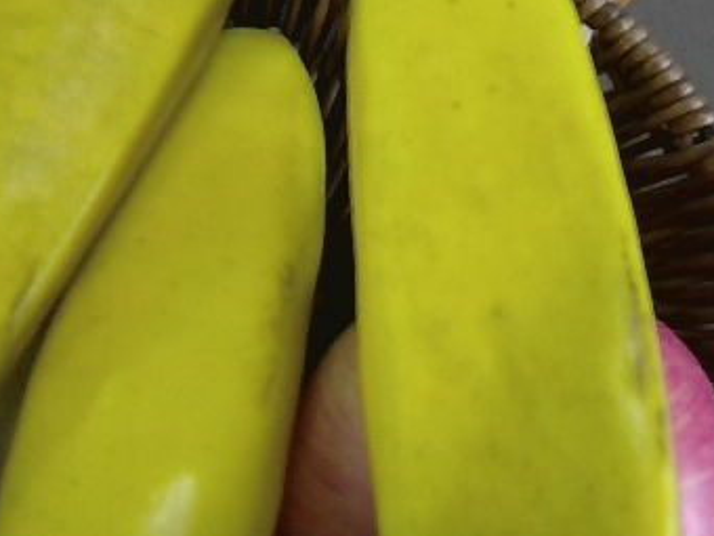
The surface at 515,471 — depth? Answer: About 0.110 m
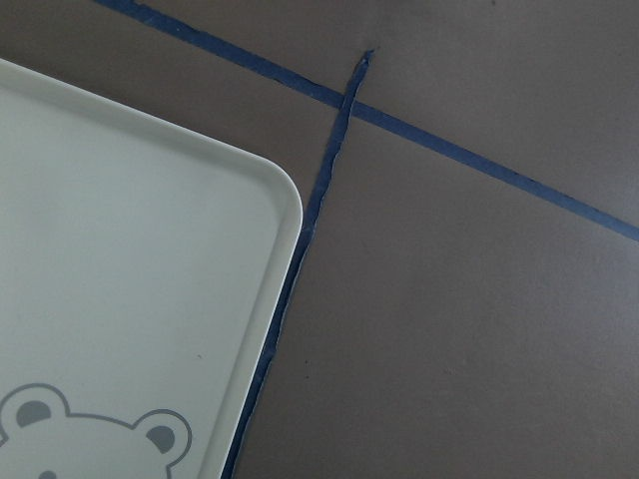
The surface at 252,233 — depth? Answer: About 0.280 m
